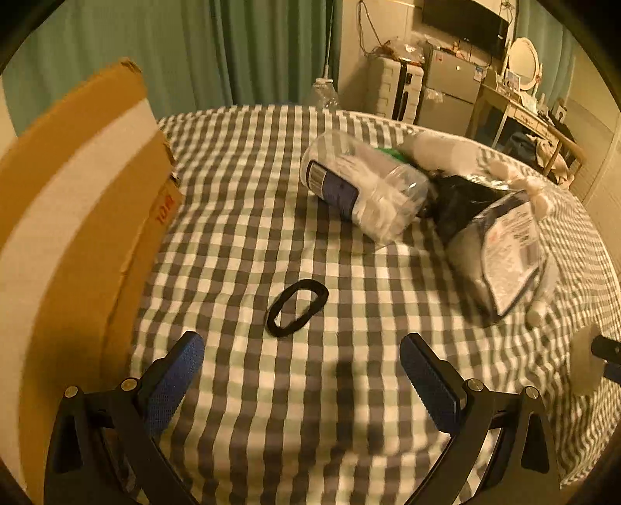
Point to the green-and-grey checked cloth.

column 241, row 217

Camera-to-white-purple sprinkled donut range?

No white-purple sprinkled donut in view, so I can't say.

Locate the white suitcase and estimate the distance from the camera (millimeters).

column 392, row 87, 1017mm

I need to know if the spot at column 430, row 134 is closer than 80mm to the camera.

No

